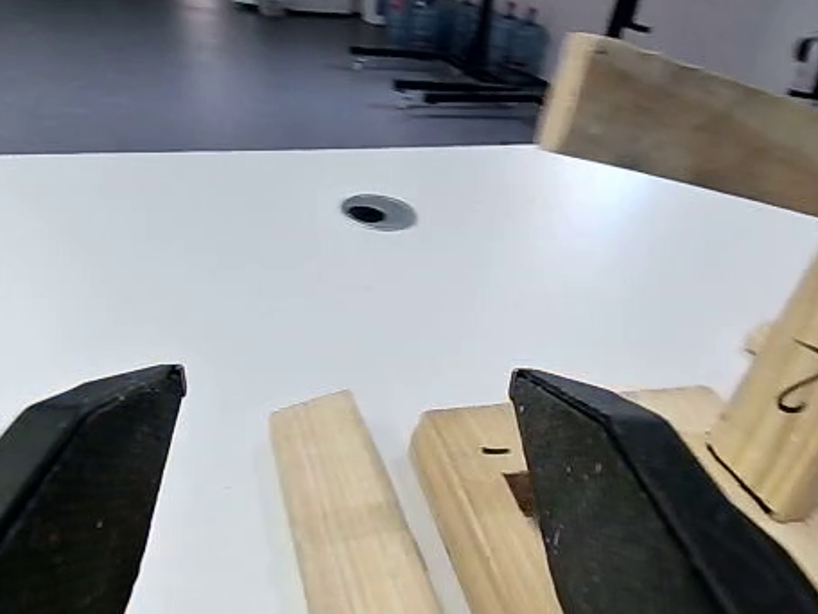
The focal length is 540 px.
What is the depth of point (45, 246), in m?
0.326
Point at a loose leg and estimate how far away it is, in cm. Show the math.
Pixel: (361, 570)
Opposite edges: (305, 601), (418, 556)
Size in pixels = sqrt((418 - 305)^2 + (601 - 556)^2) = 122 px
Real size ≈ 3.8 cm
Depth = focal length * real size / size in pixels = 540 * 3.8 / 122 = 16.8 cm
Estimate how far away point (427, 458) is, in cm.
21.1
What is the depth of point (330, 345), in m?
0.283
